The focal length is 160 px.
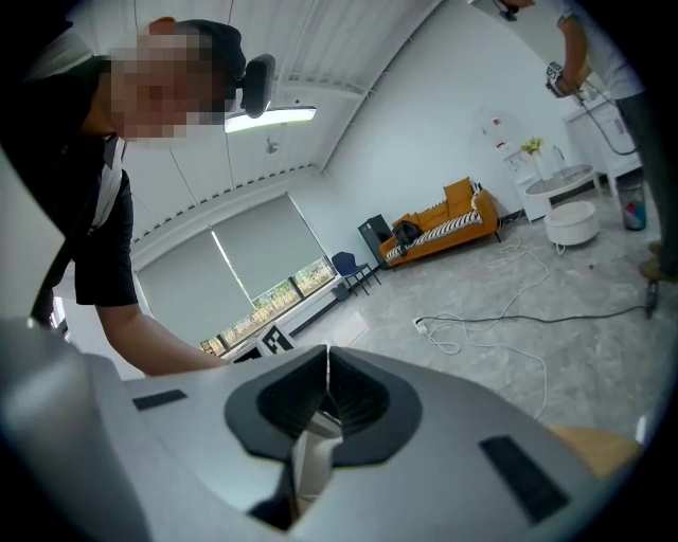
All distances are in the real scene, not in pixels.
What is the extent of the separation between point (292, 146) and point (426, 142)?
7.410 ft

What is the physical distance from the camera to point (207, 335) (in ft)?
7.476

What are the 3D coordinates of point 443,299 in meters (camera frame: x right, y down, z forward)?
(0.948, 0.250, 1.232)

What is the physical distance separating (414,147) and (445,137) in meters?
0.494

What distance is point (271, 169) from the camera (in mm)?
2788

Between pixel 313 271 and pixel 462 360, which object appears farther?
pixel 313 271

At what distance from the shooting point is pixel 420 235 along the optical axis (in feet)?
7.230

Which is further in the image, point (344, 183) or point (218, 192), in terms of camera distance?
point (344, 183)

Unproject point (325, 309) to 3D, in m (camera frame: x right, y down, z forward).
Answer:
(-0.164, 0.748, 2.999)

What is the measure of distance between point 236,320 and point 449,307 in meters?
3.088

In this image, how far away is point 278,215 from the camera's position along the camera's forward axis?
317.6 centimetres

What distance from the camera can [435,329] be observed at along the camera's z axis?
98.9 centimetres

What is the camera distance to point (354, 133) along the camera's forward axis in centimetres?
248.7

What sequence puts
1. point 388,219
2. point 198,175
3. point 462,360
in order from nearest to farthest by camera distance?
point 462,360
point 198,175
point 388,219

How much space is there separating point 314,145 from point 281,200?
1347 mm

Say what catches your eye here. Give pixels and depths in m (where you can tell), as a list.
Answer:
- white cable (506, 307)
- orange sofa (444, 228): 1.774 m

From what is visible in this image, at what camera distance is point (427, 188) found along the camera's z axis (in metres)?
2.156

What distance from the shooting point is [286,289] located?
3.072 metres
